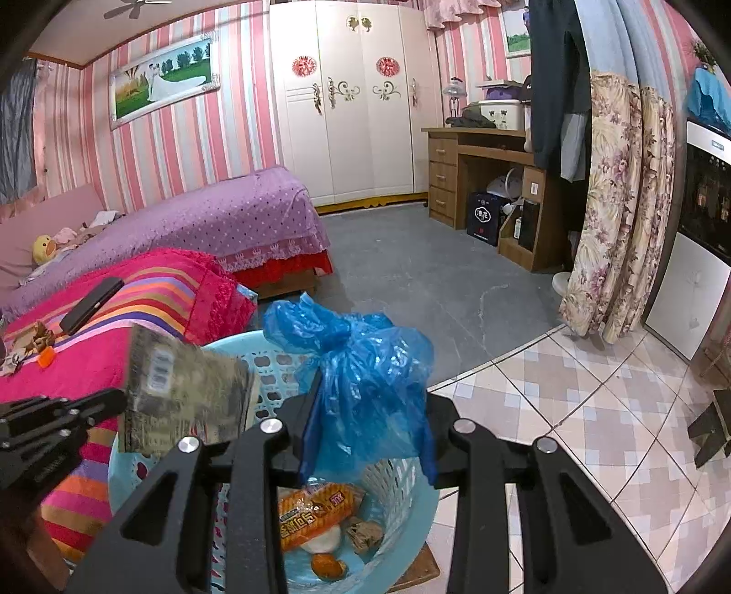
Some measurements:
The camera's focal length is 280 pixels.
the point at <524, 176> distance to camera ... 1.19 metres
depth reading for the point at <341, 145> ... 2.18 metres
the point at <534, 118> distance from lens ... 0.85 metres
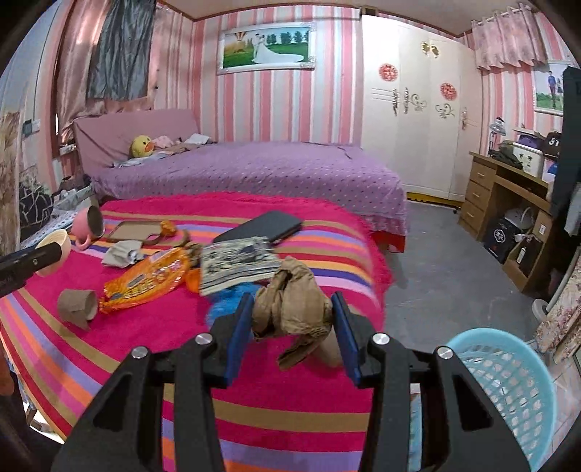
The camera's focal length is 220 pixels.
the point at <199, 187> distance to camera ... 1.08 metres
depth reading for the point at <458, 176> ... 2.03 metres
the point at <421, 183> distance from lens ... 2.18 metres
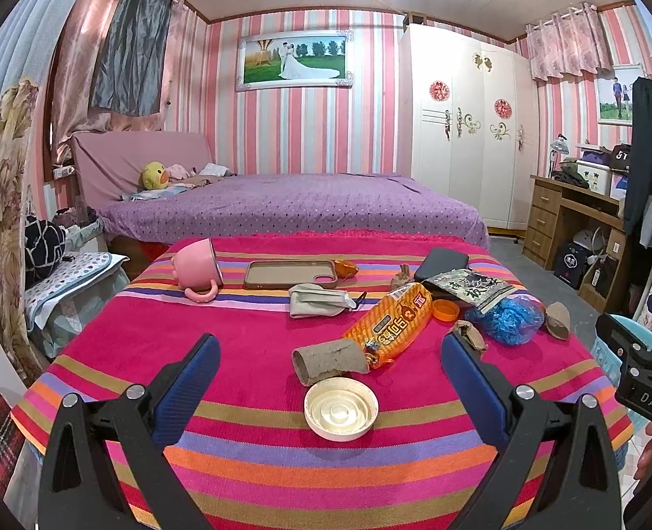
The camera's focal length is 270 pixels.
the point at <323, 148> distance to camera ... 2.83 metres
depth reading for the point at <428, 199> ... 1.28 metres
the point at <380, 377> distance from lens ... 0.25 metres
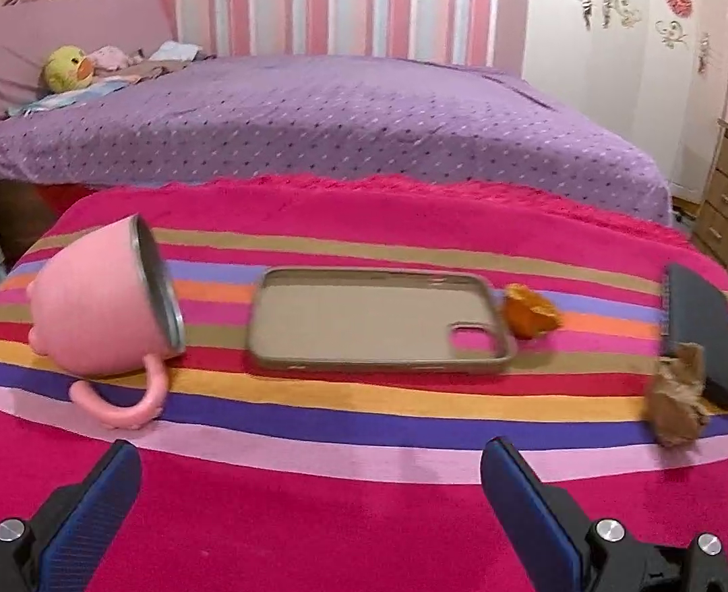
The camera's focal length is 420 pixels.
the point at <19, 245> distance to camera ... 0.98 metres
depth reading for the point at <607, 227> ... 0.37 metres
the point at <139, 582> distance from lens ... 0.11 metres
